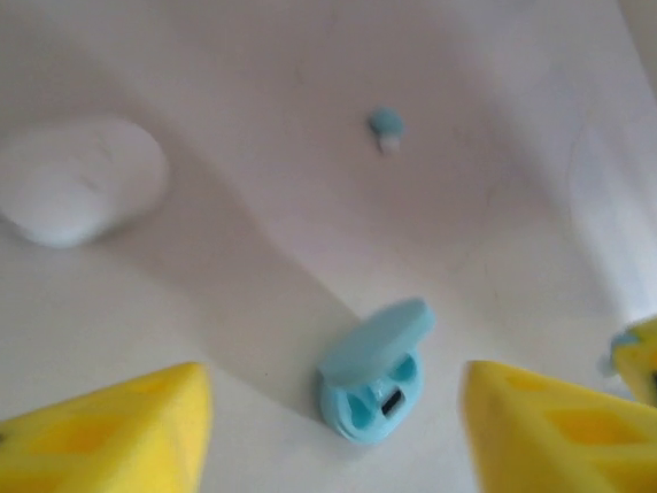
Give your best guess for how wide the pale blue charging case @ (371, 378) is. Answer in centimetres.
6.7 centimetres

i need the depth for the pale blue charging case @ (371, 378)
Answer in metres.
0.176 metres

